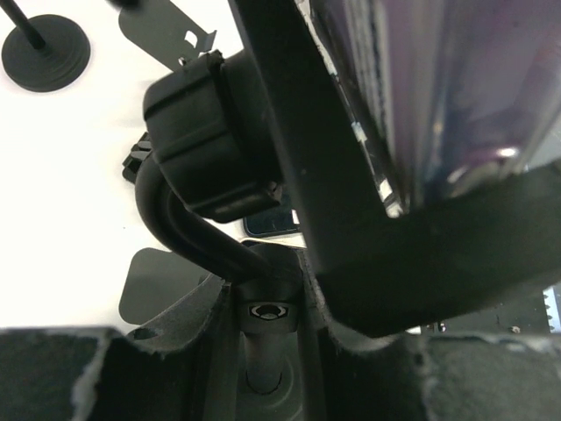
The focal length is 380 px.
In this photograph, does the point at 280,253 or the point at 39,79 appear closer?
the point at 280,253

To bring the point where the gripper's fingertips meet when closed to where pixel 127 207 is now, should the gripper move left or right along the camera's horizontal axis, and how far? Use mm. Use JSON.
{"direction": "left", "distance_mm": 178}

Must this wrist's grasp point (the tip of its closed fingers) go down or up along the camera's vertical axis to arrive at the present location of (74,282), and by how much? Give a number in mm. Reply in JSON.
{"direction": "down", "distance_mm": 63}

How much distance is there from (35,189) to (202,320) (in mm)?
466

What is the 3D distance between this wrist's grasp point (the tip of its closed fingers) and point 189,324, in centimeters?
7.2

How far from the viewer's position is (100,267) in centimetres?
42.8

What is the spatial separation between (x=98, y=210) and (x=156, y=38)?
207 millimetres

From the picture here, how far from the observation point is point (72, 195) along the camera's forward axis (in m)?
0.451

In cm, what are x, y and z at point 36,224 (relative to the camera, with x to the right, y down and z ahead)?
(-29.0, 1.7, 44.2)

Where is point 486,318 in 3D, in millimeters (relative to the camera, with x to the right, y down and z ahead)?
(220, 116, 405)

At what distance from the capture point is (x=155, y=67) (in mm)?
496

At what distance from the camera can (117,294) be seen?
42.0 cm

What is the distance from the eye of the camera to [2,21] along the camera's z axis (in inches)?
20.42

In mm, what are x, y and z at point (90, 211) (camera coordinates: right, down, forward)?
(-226, 2, 445)

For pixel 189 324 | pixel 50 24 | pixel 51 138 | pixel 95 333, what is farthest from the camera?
pixel 50 24

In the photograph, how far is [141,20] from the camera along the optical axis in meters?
0.363

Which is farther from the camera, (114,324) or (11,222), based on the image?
(11,222)

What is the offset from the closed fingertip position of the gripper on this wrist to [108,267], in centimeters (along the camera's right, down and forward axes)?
(-19.3, 4.6, 27.9)

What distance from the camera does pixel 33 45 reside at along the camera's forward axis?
0.481m

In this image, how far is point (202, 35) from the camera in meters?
0.424

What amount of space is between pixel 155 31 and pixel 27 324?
34.5 cm

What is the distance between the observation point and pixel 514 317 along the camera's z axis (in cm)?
40.6

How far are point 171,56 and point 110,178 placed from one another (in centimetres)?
16.5

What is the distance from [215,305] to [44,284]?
422mm

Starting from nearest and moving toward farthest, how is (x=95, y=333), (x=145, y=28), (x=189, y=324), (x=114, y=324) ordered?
1. (x=95, y=333)
2. (x=189, y=324)
3. (x=145, y=28)
4. (x=114, y=324)

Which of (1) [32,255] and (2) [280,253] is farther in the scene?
(1) [32,255]

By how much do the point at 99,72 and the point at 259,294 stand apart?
0.505 metres
